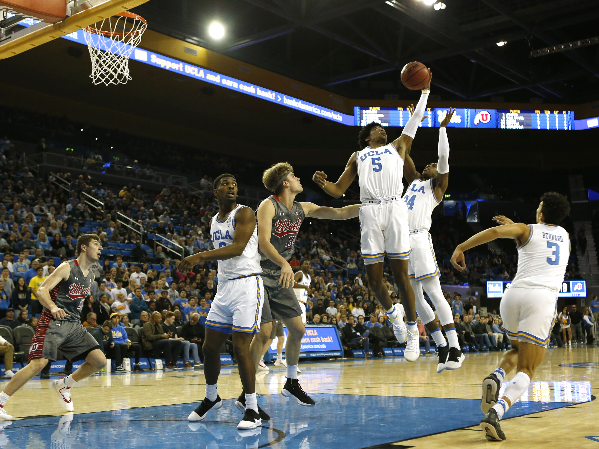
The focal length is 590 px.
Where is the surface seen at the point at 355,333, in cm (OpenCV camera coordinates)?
(159, 310, 1698)

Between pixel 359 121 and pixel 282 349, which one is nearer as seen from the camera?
pixel 282 349

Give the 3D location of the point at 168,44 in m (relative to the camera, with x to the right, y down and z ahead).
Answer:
(-4.23, -5.84, 19.24)

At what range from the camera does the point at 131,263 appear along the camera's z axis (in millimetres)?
16423

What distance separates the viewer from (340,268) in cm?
2375

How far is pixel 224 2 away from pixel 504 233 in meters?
17.7

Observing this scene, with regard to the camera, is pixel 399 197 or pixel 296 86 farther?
pixel 296 86

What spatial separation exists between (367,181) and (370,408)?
2.39m

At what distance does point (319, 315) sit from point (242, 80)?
9.84 meters

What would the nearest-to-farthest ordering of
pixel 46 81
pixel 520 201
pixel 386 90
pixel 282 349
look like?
pixel 282 349
pixel 46 81
pixel 386 90
pixel 520 201

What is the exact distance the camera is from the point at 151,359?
1317 cm

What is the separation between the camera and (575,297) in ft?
92.4

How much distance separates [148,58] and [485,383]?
1626cm

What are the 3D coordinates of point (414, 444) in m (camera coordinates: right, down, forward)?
(0.82, 1.57, 4.22)

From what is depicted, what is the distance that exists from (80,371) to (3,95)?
786 inches

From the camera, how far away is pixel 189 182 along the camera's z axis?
86.5 ft

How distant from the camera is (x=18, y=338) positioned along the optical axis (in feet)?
37.3

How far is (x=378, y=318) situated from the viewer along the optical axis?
59.2 feet

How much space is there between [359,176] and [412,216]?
2.80 feet

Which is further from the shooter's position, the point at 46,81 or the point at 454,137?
the point at 454,137

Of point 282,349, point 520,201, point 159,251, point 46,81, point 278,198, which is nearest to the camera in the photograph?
point 278,198

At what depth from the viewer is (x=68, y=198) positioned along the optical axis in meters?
19.7

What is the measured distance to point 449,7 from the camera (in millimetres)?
20748
